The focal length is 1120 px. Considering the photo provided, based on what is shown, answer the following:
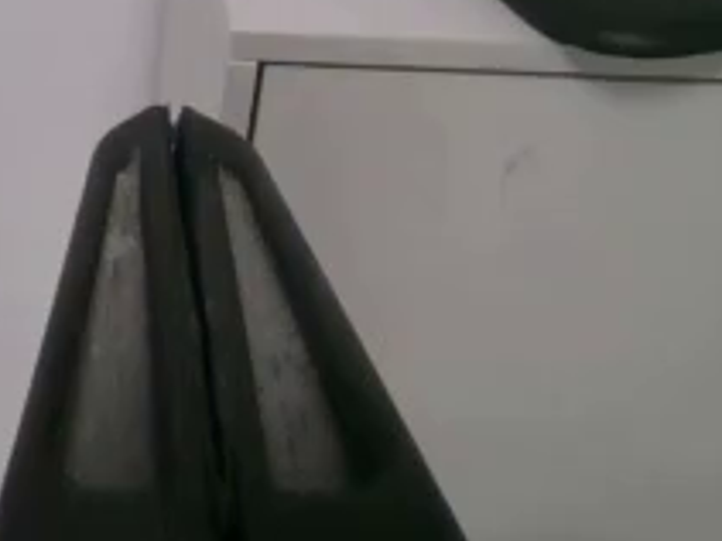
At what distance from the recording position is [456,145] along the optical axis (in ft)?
1.001

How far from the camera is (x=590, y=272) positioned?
348 mm

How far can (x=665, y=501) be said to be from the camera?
0.435 metres

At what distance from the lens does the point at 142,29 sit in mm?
520

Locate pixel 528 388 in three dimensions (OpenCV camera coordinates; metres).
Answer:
(0.049, 0.037, 0.379)

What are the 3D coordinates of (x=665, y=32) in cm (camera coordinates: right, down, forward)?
(7.0, -5.8, 29.1)

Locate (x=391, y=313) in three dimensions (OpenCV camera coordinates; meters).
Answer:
(0.007, 0.012, 0.342)

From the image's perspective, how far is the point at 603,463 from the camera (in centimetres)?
41.3

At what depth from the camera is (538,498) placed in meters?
0.422

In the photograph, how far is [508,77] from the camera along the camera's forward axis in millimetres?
295

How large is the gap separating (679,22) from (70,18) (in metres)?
0.307

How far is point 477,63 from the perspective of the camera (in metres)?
0.290

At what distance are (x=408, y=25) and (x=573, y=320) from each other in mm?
117

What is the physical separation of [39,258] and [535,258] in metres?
0.339

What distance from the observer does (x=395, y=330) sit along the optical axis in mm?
348
